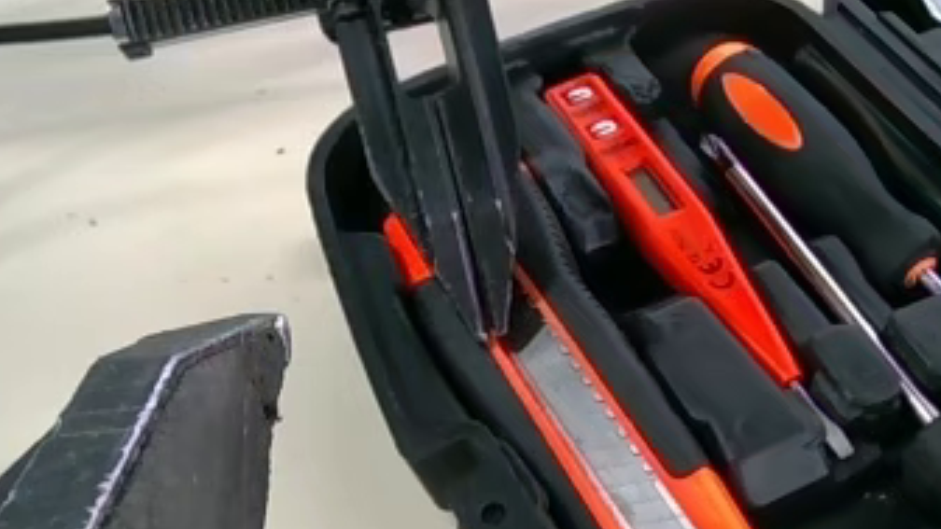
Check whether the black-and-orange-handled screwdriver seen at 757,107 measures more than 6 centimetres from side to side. No
